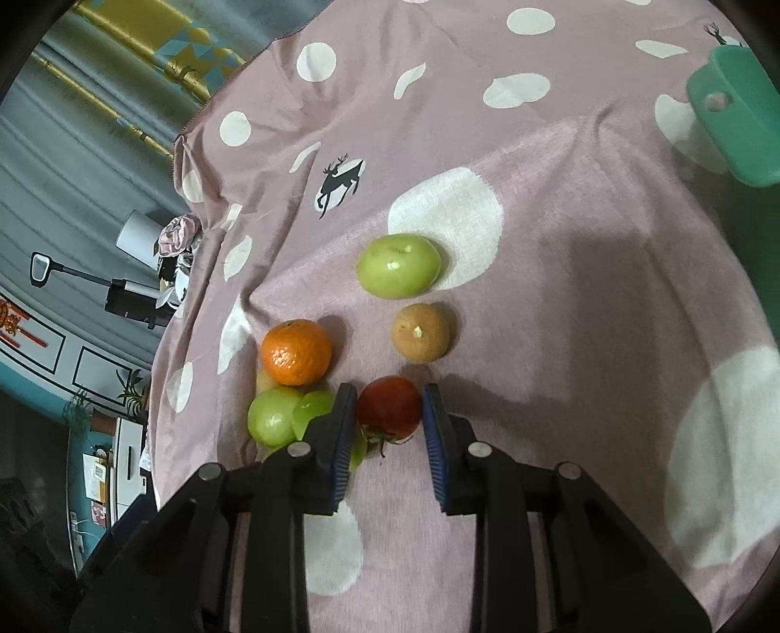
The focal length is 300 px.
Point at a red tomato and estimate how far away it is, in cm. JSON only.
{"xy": [389, 408], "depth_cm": 11.5}
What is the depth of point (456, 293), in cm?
15.0
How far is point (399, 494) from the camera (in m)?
0.12
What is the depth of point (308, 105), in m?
0.37
